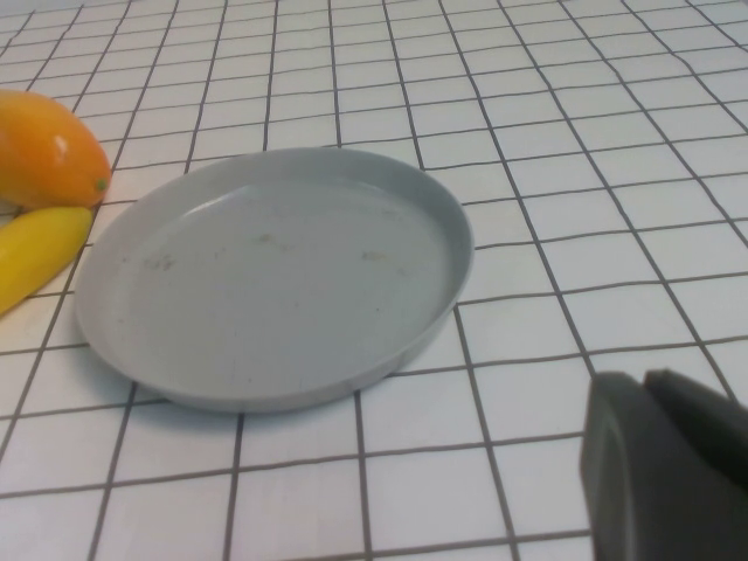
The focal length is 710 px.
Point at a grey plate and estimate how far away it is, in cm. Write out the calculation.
Location: (443, 269)
Edges: (74, 316), (473, 247)
Span in pixels = √((473 - 74)² + (316 - 247)²) = 405 px
True span ≈ 19.0 cm
Distance = focal length · true span / span in pixels = 710 · 19.0 / 405 = 33.3 cm
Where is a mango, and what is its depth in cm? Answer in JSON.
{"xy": [46, 146], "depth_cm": 38.3}
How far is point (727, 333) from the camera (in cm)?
30.9
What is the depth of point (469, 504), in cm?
25.8
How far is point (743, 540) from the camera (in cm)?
6.8
